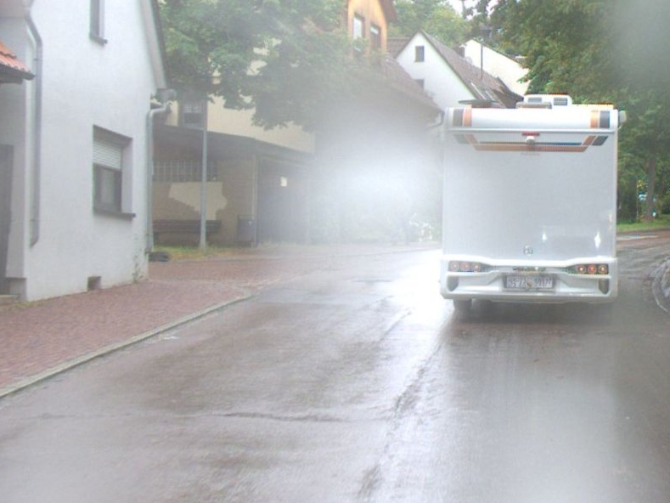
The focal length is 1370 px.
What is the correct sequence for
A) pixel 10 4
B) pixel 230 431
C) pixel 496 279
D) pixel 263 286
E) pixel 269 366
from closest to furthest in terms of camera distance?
pixel 230 431, pixel 269 366, pixel 496 279, pixel 10 4, pixel 263 286

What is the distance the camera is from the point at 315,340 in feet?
48.8

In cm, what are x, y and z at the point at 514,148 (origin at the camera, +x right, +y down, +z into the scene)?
(219, -121, 1671)

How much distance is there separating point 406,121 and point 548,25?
3066 centimetres

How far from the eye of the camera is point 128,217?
22028 mm

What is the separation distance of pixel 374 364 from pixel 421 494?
536cm

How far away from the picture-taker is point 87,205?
2008 centimetres

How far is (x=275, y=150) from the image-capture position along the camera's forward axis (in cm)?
4029

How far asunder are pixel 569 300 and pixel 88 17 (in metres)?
8.18

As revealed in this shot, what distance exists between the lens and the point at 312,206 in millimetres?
42956

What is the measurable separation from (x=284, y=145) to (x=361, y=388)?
29.6 metres

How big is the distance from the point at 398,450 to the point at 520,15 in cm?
1370

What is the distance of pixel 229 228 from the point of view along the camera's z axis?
1541 inches

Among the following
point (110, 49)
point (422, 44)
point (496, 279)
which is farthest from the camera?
point (422, 44)

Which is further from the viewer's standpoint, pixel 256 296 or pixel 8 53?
pixel 256 296

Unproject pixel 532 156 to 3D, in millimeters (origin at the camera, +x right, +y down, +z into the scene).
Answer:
(2425, -1112, 16726)

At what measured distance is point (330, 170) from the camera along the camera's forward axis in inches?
1706

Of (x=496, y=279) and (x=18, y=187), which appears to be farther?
(x=18, y=187)

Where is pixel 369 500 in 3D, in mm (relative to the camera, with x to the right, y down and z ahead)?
(185, 1221, 7164)

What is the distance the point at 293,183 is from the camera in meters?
41.5

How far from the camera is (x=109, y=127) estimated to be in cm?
2113

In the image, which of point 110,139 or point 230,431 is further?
point 110,139

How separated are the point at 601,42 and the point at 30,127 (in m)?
10.7
